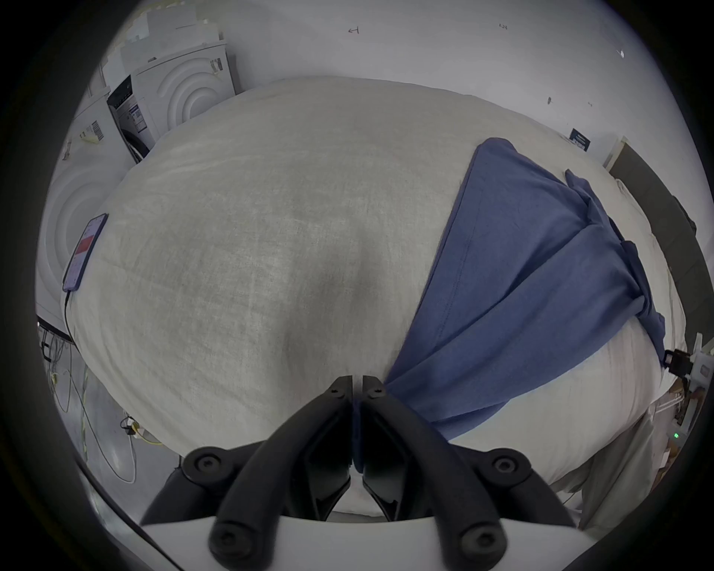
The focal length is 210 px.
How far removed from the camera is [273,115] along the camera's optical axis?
0.300 m

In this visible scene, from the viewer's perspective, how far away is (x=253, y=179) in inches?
7.67

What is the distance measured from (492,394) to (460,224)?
138 mm

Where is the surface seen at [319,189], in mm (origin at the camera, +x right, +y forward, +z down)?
(-35, 184, -92)

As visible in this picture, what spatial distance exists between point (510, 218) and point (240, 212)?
26.9 centimetres

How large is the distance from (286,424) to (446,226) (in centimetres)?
17.7

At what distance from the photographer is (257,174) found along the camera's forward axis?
7.84 inches

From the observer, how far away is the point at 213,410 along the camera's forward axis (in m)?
0.099

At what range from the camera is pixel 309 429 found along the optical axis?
62mm

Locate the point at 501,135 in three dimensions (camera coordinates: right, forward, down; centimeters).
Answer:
(31.0, 30.6, -32.4)

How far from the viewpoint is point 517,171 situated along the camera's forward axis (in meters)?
0.220

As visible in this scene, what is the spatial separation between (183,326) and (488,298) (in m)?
0.228

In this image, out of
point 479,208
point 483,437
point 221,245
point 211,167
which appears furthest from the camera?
point 211,167

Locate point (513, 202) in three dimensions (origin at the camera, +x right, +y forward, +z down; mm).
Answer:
(178, 187, -96)

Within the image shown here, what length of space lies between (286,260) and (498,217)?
0.656 feet

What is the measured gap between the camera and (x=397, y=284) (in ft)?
0.462

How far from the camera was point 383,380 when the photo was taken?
0.371 feet

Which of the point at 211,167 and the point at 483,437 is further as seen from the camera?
the point at 211,167

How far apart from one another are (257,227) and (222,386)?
0.415 feet

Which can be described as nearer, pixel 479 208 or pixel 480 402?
pixel 480 402

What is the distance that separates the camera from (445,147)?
23.7 cm

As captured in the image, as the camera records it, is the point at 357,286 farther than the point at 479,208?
No

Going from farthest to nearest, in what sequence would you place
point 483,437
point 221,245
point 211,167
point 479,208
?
1. point 211,167
2. point 479,208
3. point 221,245
4. point 483,437
